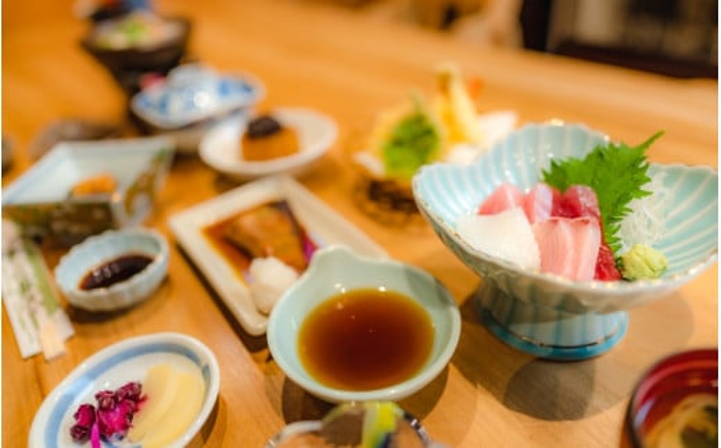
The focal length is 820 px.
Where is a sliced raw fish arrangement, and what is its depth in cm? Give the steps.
Location: (544, 230)
Opposite edges: (463, 217), (610, 248)
Span in pixels = √((610 - 463)² + (248 - 217)²) = 150 px
Physical span ≈ 8.0 cm
Depth = focal length × physical span / span in pixels = 820 × 8.0 / 150 = 43.7 cm
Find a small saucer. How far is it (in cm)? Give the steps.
Location: (293, 164)
Opposite edges: (201, 157), (337, 132)
Span in pixels = √((337 - 201)² + (157 - 132)²) = 138 px
Physical span ≈ 11.5 cm
Depth = focal length × physical span / span in pixels = 820 × 11.5 / 138 = 68.3 cm
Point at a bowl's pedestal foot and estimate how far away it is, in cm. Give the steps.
Location: (548, 326)
Opposite edges: (479, 312), (619, 340)
Span in pixels = √((619 - 479)² + (340 - 312)²) = 143 px
Physical span ≈ 7.9 cm
Depth = focal length × physical span / span in pixels = 820 × 7.9 / 143 = 45.3 cm
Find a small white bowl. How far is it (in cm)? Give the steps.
Location: (355, 276)
Opposite edges: (271, 316), (459, 318)
Span in pixels = √((459 - 271)² + (318 - 316)²) = 188 px
Physical span ≈ 10.9 cm
Depth = focal length × physical span / span in pixels = 820 × 10.9 / 188 = 47.5 cm
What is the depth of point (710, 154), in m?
0.609
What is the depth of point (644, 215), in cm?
45.0
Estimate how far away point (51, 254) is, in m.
0.593
